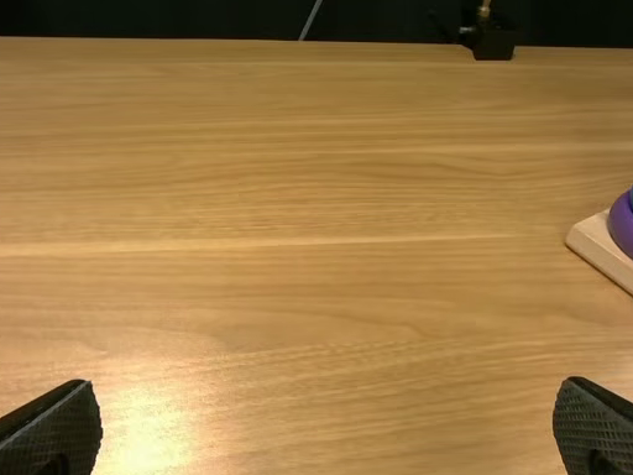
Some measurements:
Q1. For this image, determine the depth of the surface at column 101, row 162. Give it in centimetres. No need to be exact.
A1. roughly 37 centimetres

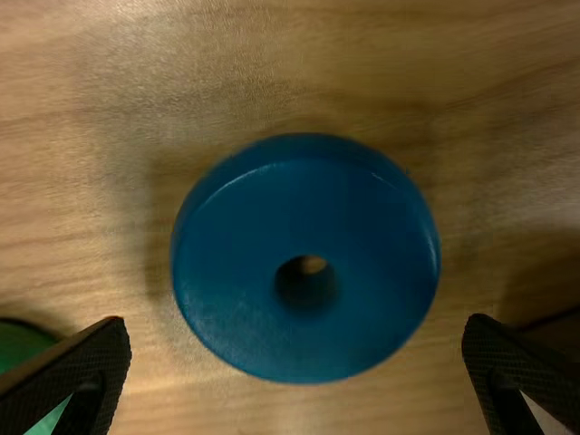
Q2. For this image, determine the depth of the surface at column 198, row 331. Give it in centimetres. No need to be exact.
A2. roughly 9 centimetres

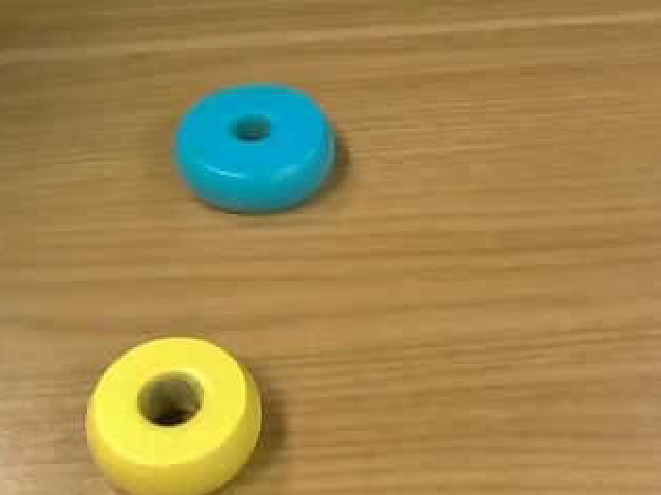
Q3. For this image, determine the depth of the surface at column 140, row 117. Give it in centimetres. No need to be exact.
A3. roughly 35 centimetres

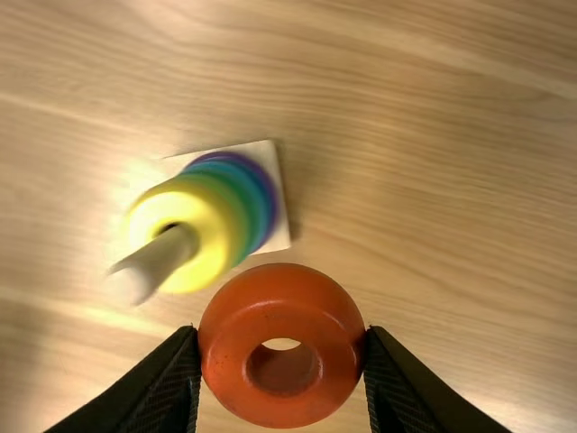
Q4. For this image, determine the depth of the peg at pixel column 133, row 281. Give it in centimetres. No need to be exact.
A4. roughly 10 centimetres

